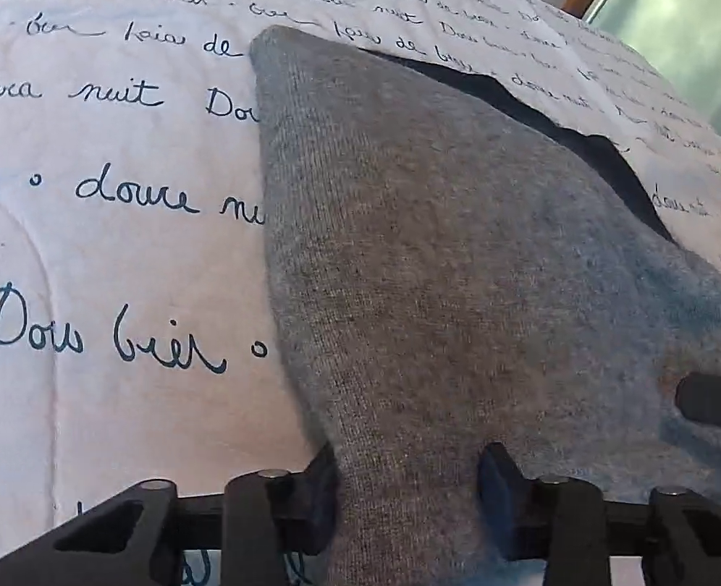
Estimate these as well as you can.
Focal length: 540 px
(1) Is it the surface at (488, 362) or the surface at (146, 417) that's closer to the camera?
Solution: It's the surface at (146, 417).
(2) I'd like to know how much farther the surface at (271, 232) is than the surface at (586, 522) from where the camera is. Use inches.
Solution: Roughly 4.0 inches.
(3) What distance separates the surface at (146, 417) from the surface at (417, 278)? Use inches.
Solution: Around 3.4 inches, point to point.
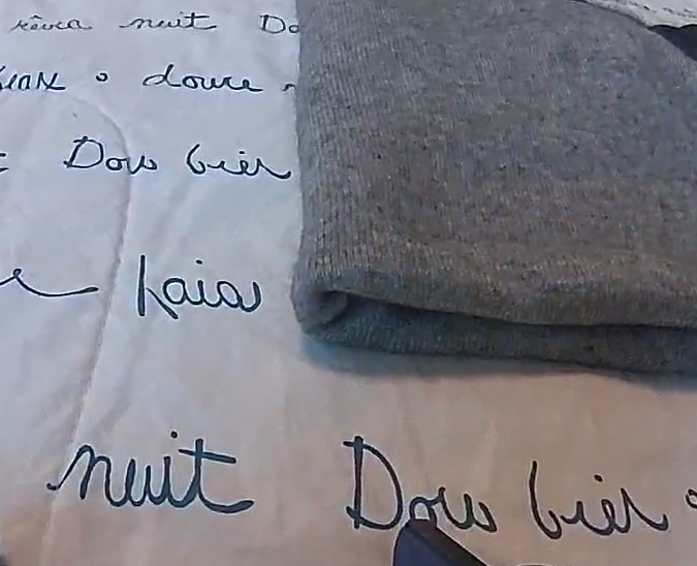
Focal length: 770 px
(4) Is it the surface at (153, 27) or the surface at (55, 428) that's closer to the camera?
Solution: It's the surface at (55, 428).
(5) I'd like to know how much farther the surface at (117, 55) is than the surface at (389, 249) from where the camera is. Use inches.
Solution: Roughly 5.2 inches.
(6) What distance separates the surface at (55, 428) from the surface at (389, 249)? Use inches.
Solution: Around 3.6 inches, point to point.
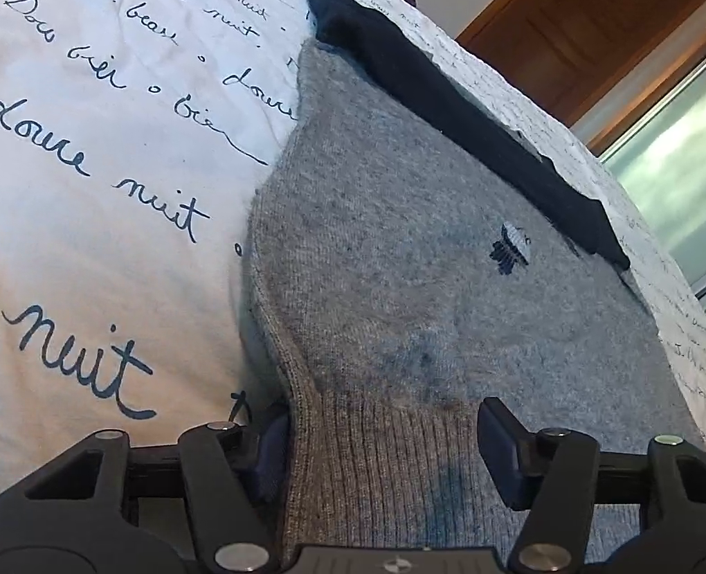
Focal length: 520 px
(7) Is it the surface at (645, 113) or the surface at (549, 253) that's closer to the camera?
Solution: It's the surface at (549, 253).
(8) What distance separates the surface at (549, 253) from the surface at (645, 113)? Use inches.
Solution: Around 66.0 inches, point to point.
